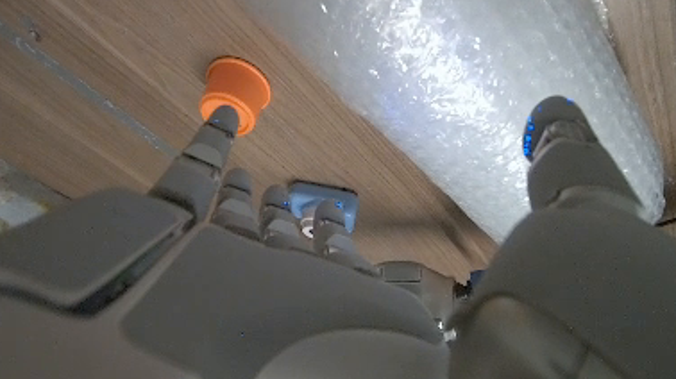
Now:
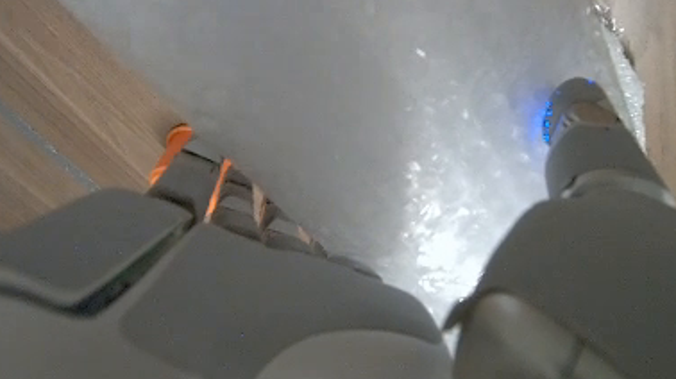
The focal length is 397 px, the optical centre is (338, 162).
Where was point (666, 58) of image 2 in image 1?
out of view
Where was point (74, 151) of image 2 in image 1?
[128, 102]
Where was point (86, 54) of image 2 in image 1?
[133, 8]
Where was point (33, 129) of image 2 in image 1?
[92, 88]
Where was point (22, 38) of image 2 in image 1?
[79, 4]
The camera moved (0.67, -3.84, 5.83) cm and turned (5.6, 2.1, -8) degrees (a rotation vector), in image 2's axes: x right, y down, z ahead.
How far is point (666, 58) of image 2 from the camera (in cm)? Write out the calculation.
In image 1: out of view, so can't triangulate
Depth by eye ≈ 17.8 cm
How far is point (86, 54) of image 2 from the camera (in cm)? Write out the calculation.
In image 1: (133, 8)
Lens distortion: small, but non-square pixels can throw off triangulation
Depth by eye ≈ 26.3 cm
